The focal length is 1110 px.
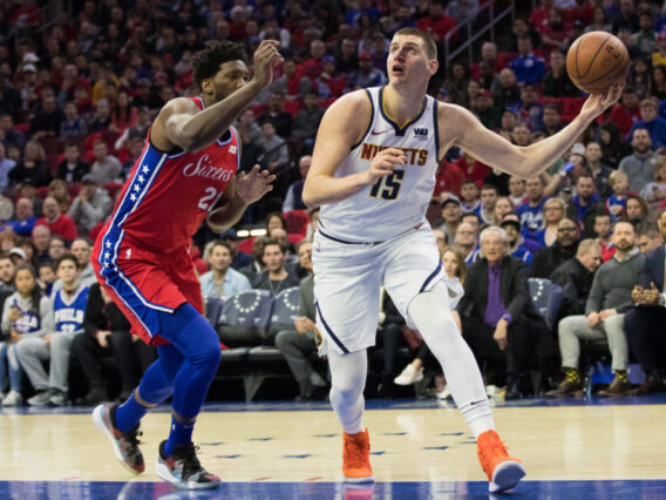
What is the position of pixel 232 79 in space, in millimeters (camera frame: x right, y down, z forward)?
(-434, -739, 4811)

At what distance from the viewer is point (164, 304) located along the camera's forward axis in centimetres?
479

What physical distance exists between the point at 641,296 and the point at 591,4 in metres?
7.37

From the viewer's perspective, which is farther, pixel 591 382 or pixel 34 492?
pixel 591 382

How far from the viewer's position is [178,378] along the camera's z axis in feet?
15.8

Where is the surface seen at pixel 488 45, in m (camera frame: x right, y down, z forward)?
(2.13, -2.80, 15.18)

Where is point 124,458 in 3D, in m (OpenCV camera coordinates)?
(-0.97, 0.97, 5.20)

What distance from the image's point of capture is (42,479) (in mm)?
5166

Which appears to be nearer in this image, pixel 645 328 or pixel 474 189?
pixel 645 328

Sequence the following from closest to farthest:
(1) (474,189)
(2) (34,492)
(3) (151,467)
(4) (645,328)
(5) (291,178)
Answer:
(2) (34,492), (3) (151,467), (4) (645,328), (1) (474,189), (5) (291,178)

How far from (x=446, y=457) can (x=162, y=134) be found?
2.12 meters

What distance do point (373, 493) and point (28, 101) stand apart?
606 inches

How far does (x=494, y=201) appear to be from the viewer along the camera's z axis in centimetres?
1121

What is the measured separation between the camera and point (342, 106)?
4672 millimetres

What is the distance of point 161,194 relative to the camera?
4877 millimetres

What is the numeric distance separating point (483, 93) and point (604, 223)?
4.16m

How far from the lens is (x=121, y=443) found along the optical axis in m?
5.22

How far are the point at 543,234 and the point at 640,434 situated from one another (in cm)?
486

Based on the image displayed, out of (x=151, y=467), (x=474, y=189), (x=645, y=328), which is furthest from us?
(x=474, y=189)

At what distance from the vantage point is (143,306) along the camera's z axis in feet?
15.9

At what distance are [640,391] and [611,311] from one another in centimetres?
69

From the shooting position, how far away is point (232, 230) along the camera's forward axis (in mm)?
12328

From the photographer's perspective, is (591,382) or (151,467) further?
(591,382)
